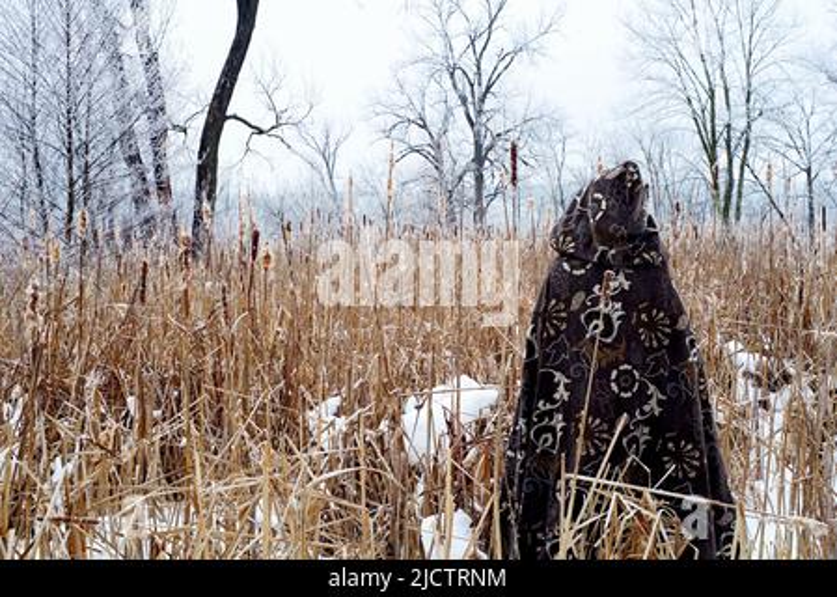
What distance is there between the point at (593, 226) and the hooded figure at pixel (614, 383)? -> 0.58 metres.
What's the distance from my viewpoint to the hooded figure? -> 3.76 metres.
Please compute the straight-line distance between the point at (548, 456) and the point at (666, 290). -> 0.75 metres.
Estimate the camera's range to the point at (632, 388). -> 3.75 metres.
What's the camera depth reading for the point at (548, 456)? -> 3.83 metres.
Say the depth of the point at (666, 290). -> 3.75 metres.
Find the depth of the point at (593, 226). -> 3.70 metres.
